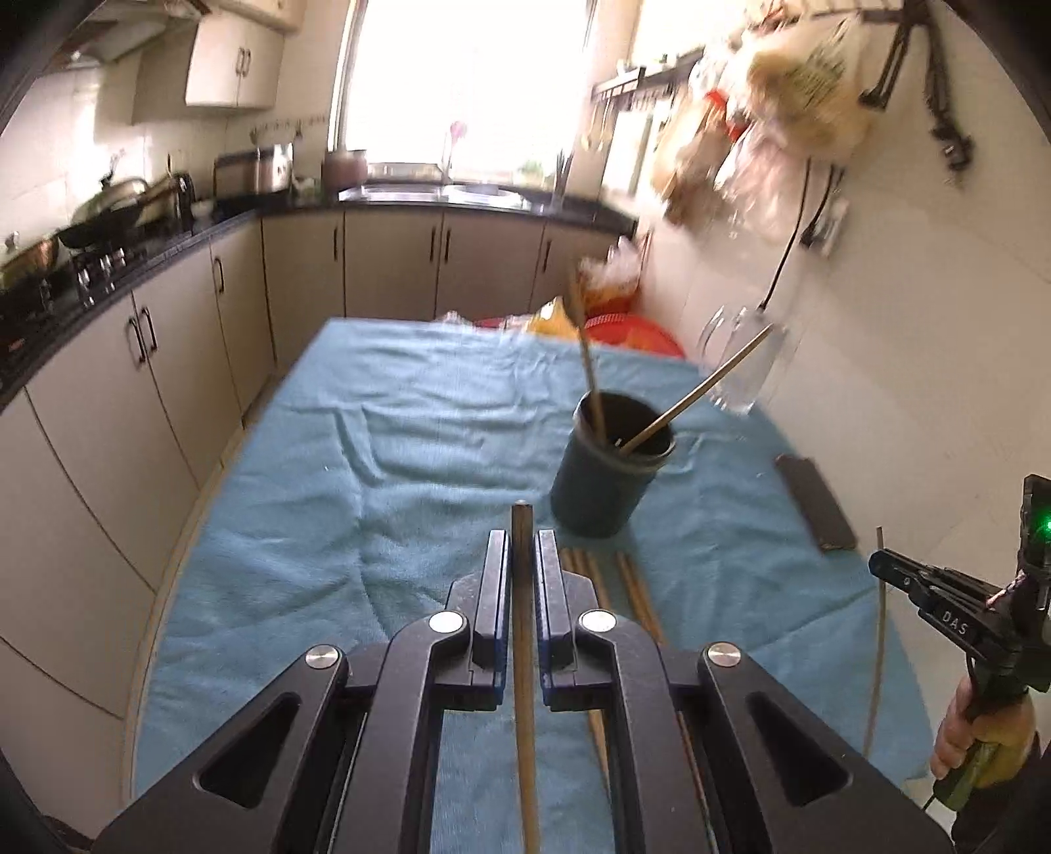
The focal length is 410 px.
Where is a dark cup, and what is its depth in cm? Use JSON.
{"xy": [596, 493], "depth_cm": 30.7}
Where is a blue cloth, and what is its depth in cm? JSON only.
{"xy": [399, 443], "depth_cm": 38.6}
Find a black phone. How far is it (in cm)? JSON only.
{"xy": [829, 529], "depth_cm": 38.3}
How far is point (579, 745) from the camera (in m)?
0.200
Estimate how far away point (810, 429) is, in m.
0.599
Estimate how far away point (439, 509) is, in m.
0.334
